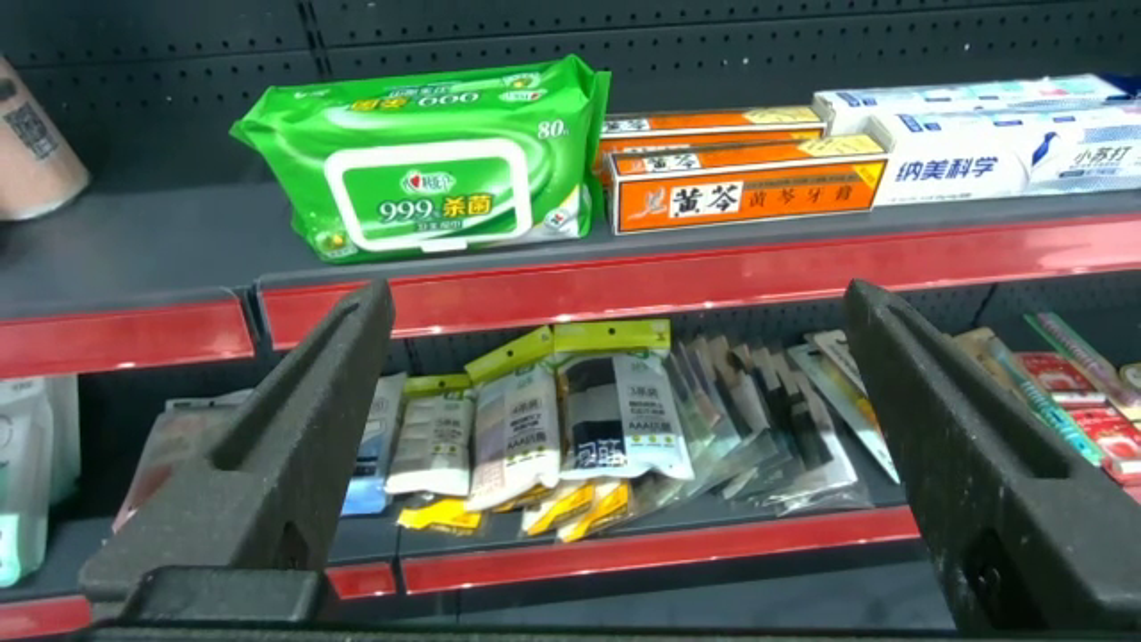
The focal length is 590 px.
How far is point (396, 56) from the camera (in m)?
0.59
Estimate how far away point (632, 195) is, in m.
0.41
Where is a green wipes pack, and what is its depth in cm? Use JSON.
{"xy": [430, 152], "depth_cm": 35.0}
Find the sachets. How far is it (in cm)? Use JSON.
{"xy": [535, 428], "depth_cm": 78.7}
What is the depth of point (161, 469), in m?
0.71
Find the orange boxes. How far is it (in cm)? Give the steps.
Location: (742, 179)
Endpoints: (612, 194), (880, 172)
Apparent size = √((880 - 612)² + (194 - 172)²) = 269 px
True size ≈ 20.1 cm
Distance = focal length × true size / apparent size = 590 × 20.1 / 269 = 44.1 cm
